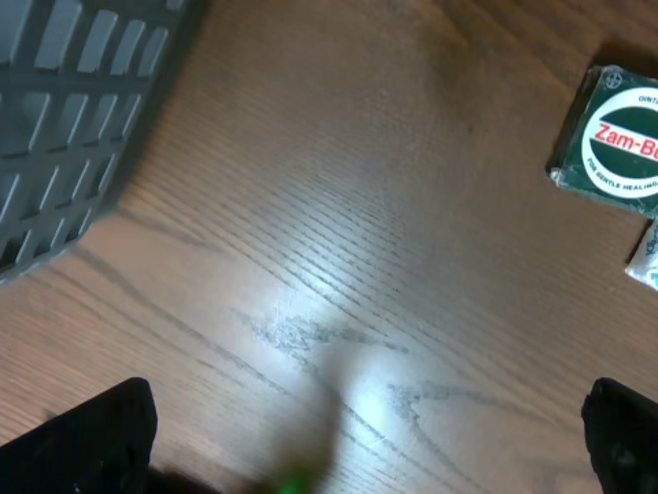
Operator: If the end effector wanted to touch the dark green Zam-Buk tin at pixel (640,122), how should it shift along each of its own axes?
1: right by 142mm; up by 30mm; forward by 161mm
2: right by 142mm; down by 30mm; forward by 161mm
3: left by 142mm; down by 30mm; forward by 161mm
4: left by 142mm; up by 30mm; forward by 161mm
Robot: 1
